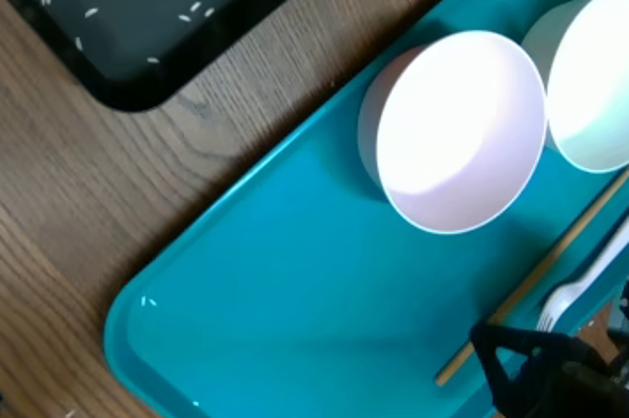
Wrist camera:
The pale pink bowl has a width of 114 millimeters.
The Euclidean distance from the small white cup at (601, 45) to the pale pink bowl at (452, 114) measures 121 millimeters.
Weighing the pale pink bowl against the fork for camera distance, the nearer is the pale pink bowl.
